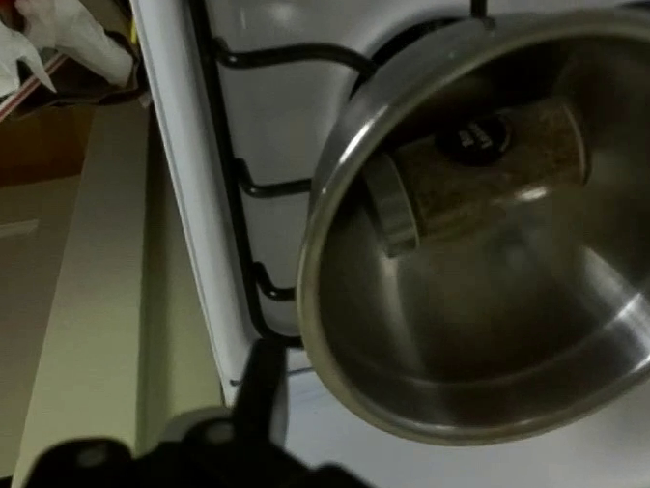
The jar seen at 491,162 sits 0.28 m from the camera.
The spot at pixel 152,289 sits 0.73 m from the camera.
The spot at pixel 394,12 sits 0.34 m from the camera.
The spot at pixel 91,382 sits 0.60 m from the camera.
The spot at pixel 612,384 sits 0.29 m from the camera.
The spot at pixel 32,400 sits 0.59 m from the camera.
